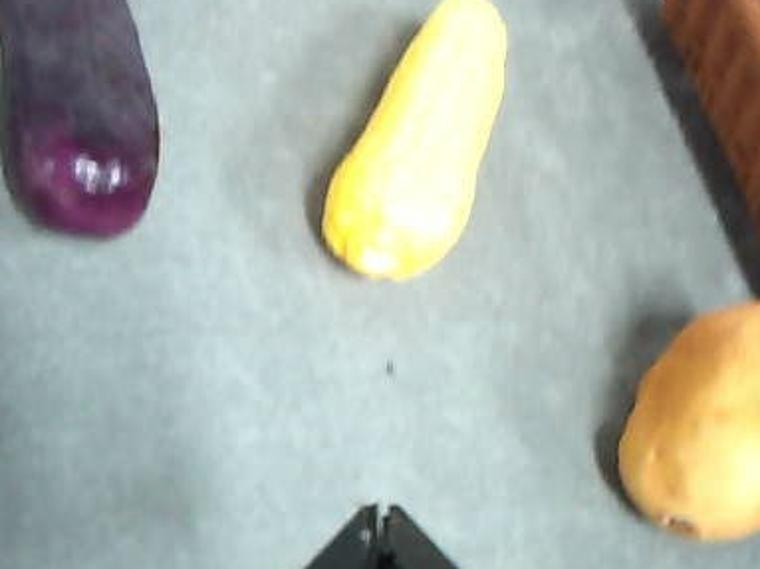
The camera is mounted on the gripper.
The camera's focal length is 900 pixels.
How much must you move, and which ways, to put your fingers on the eggplant at (70, 66) (centimetres)? Use signs: + is right and down and forward. Answer: -8.1, -5.9, +13.4
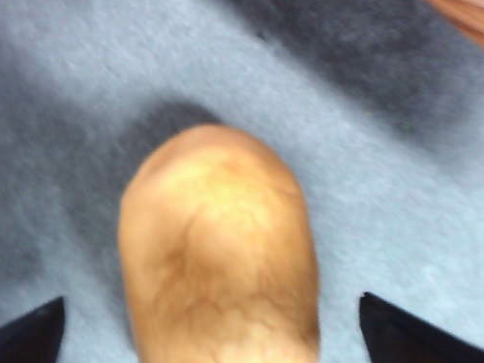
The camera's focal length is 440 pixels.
How much must you move, and which ways, to put your fingers on the potato at (222, 288) (centimetres)? Use signs: + is right and down and forward. Answer: +0.2, -1.9, -2.2
